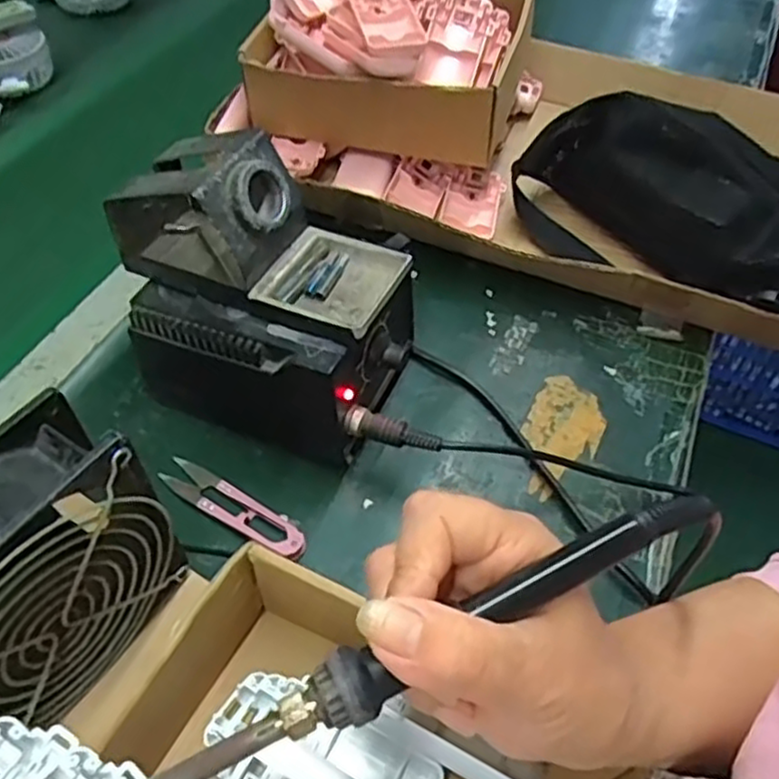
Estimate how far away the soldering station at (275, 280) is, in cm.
43.4
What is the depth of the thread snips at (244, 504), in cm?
43.1
